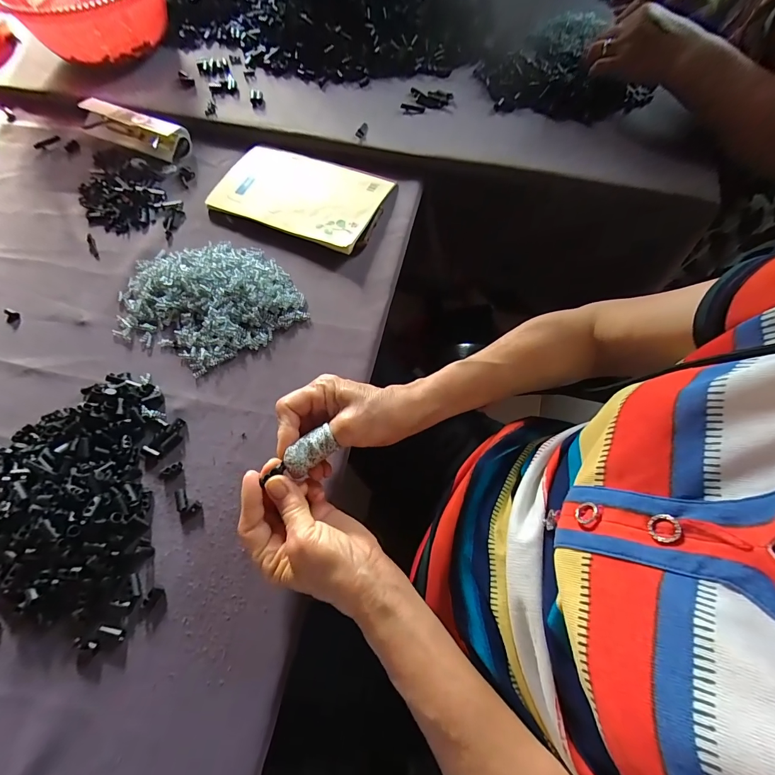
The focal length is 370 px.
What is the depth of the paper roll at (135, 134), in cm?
50.7
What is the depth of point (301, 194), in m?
0.462
